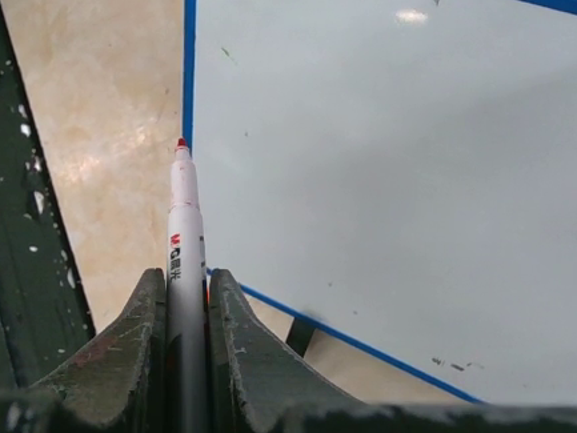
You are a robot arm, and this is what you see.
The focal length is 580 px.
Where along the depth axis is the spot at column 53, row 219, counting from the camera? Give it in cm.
40.9 cm.
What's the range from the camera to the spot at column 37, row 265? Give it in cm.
40.3 cm.
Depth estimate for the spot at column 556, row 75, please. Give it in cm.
21.4 cm.
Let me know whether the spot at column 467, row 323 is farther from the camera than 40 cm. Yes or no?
No.
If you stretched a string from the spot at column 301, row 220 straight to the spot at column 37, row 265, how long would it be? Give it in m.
0.220 m.
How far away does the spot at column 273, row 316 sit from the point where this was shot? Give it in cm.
36.0 cm.
